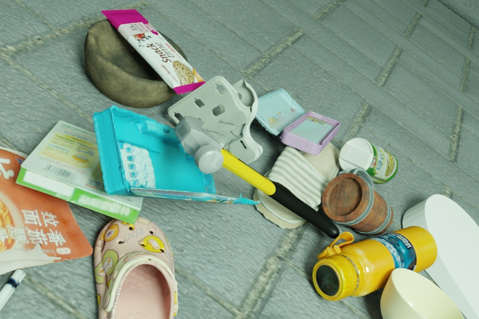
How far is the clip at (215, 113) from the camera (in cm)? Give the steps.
Opposite edges: (173, 104), (261, 154)
Physical span ≈ 16.1 cm
Apparent span = √((261 - 173)² + (154 - 104)²) = 101 px
Focal length ≈ 490 px
Distance from the camera = focal length × physical span / apparent span = 490 × 16.1 / 101 = 78.1 cm
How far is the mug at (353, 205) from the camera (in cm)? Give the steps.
Opposite edges: (322, 206), (391, 207)
Physical span ≈ 11.4 cm
Apparent span = √((391 - 322)² + (207 - 206)²) = 69 px
Distance from the camera = focal length × physical span / apparent span = 490 × 11.4 / 69 = 81.0 cm
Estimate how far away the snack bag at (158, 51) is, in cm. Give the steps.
Opposite edges: (118, 9), (193, 90)
Physical span ≈ 17.2 cm
Apparent span = √((193 - 118)² + (90 - 9)²) = 110 px
Distance from the camera = focal length × physical span / apparent span = 490 × 17.2 / 110 = 76.6 cm
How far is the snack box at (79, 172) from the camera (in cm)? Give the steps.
Opposite edges: (23, 161), (142, 204)
Physical span ≈ 15.6 cm
Apparent span = √((142 - 23)² + (204 - 161)²) = 127 px
Distance from the camera = focal length × physical span / apparent span = 490 × 15.6 / 127 = 60.2 cm
